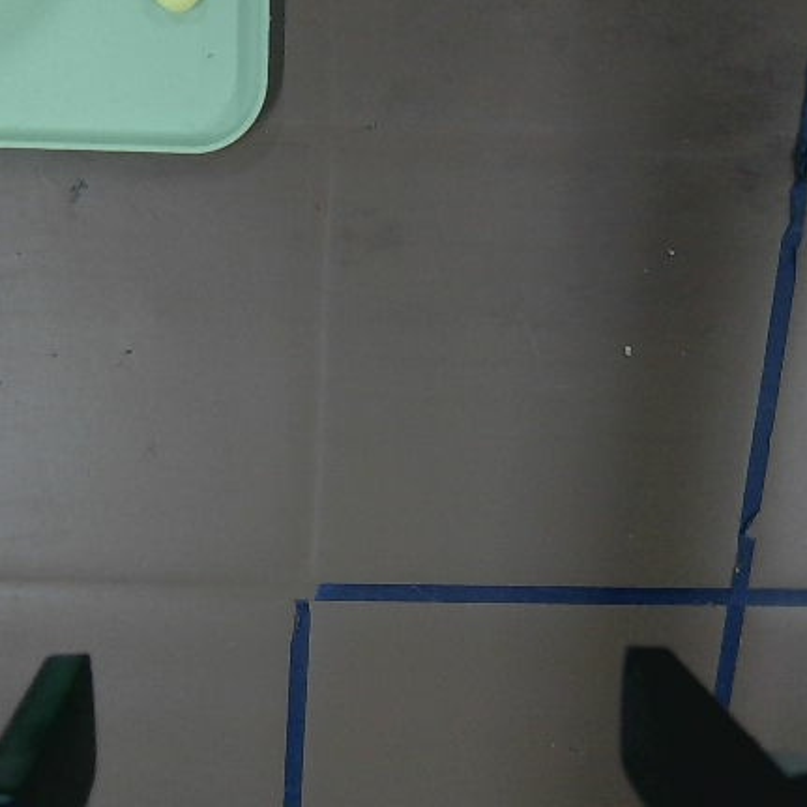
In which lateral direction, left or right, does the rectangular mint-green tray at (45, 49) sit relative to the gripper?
left
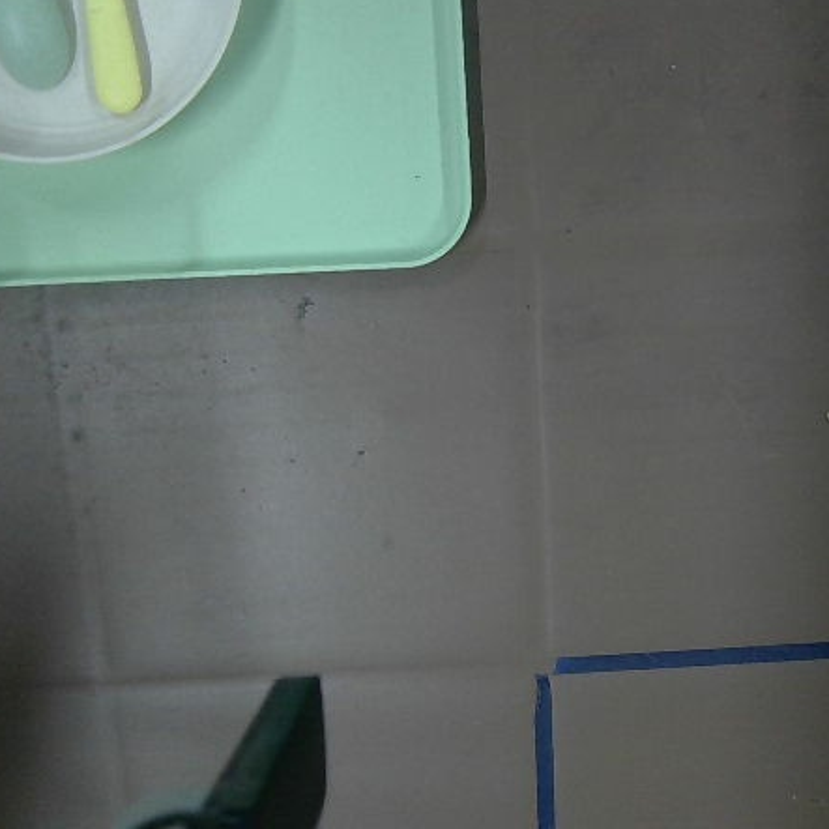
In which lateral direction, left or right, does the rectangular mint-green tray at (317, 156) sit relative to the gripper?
left
